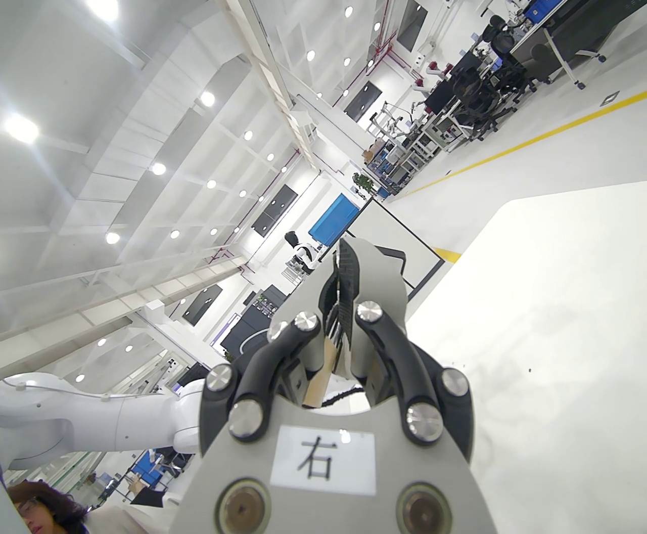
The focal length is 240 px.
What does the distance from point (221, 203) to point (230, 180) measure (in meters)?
0.611

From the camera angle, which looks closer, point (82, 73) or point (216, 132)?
point (82, 73)

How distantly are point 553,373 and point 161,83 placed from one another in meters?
3.922

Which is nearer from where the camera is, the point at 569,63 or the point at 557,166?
the point at 557,166

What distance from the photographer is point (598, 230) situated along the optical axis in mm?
305

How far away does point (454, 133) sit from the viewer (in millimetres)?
5026

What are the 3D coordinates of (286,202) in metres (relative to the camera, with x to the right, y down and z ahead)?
(-1.161, -1.424, 6.828)

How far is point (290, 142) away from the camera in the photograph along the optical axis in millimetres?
6504

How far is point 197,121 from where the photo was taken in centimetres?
359.5

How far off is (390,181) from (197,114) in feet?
15.489

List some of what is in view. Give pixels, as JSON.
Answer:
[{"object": "brass padlock", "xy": [320, 376]}]

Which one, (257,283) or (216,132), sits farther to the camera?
(257,283)

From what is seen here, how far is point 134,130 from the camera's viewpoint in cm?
281.8

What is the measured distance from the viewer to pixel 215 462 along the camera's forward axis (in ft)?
0.172

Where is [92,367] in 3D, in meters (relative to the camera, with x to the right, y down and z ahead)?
(-5.200, 2.538, 4.783)

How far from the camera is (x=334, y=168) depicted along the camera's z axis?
6799mm

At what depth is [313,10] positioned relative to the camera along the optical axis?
12.197 ft

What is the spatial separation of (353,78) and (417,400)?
25.443 feet
